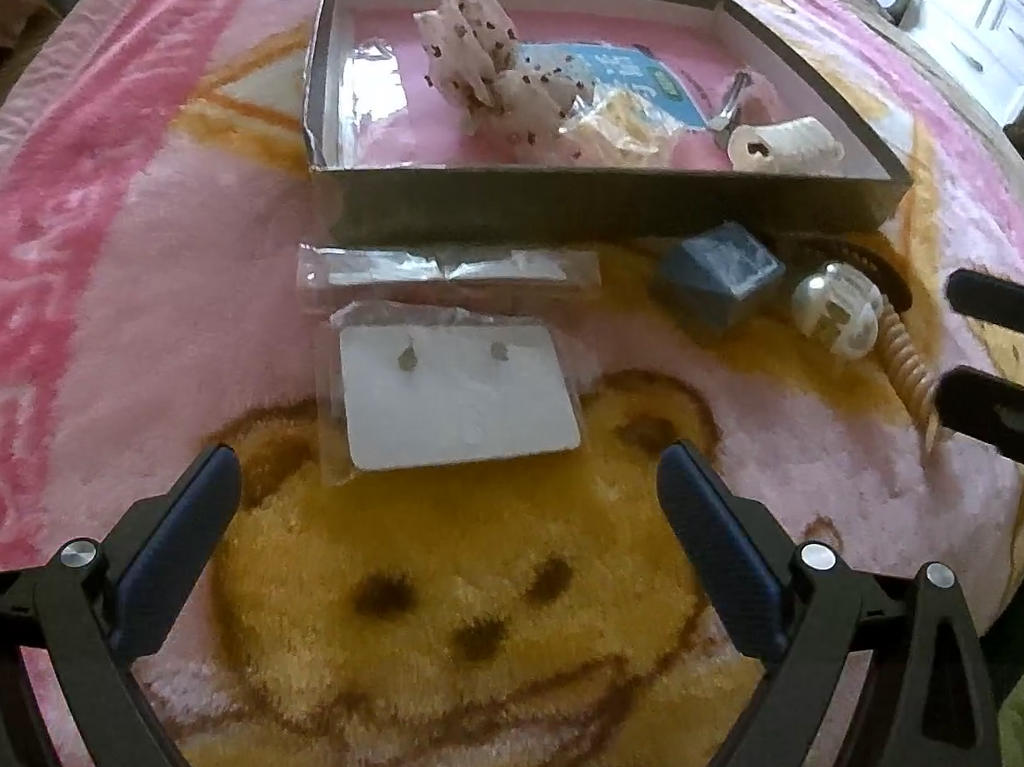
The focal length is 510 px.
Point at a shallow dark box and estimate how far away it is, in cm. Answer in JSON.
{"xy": [426, 203], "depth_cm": 16.2}
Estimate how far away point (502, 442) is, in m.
0.131
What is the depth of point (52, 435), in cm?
13.2
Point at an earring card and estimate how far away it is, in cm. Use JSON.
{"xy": [467, 402], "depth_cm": 13.5}
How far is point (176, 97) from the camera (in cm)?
24.9
